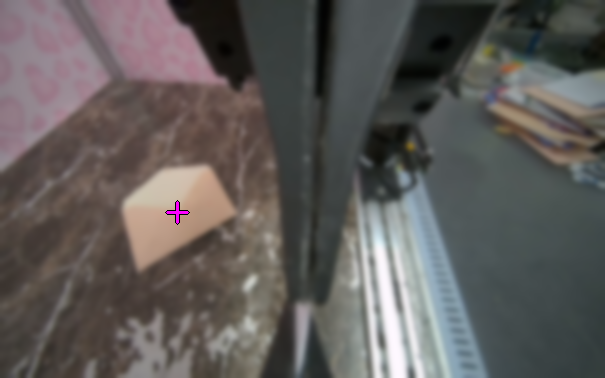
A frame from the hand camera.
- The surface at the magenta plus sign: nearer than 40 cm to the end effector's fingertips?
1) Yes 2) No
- 1) Yes
